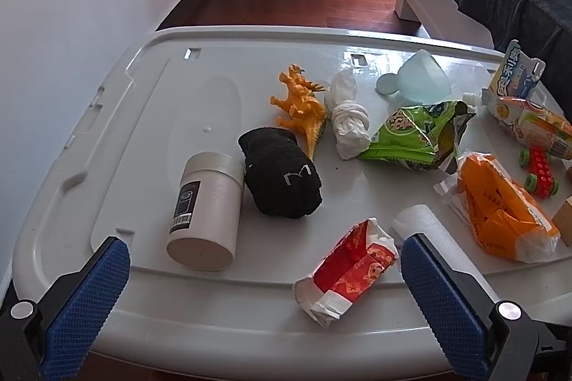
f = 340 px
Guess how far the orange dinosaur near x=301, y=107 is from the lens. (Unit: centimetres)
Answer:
About 32.9 centimetres
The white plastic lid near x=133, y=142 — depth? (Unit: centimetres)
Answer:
About 32.7 centimetres
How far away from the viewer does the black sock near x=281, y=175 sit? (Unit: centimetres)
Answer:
About 24.2 centimetres
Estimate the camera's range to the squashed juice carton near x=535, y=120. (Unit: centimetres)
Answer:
About 29.3 centimetres
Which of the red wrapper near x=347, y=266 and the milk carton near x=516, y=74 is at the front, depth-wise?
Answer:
The red wrapper
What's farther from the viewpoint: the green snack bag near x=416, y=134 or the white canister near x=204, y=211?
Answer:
The green snack bag
